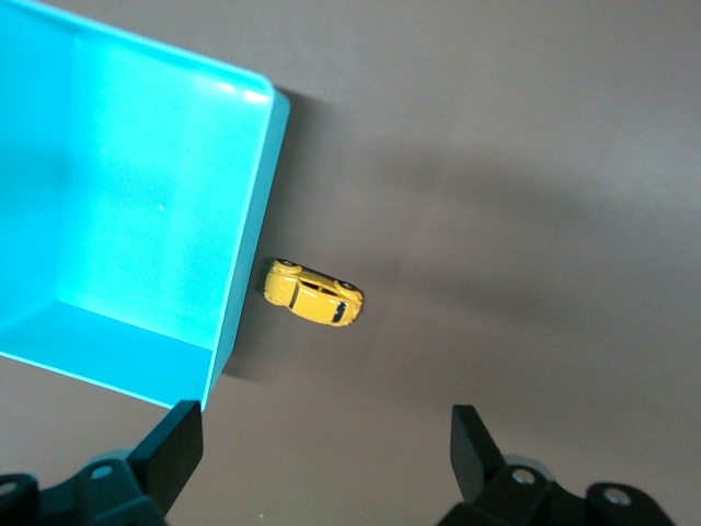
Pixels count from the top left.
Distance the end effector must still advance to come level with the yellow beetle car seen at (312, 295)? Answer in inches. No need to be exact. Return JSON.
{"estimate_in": 11}

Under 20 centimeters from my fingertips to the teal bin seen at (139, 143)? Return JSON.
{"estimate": false}

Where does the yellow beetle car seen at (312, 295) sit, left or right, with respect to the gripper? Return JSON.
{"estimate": "left"}

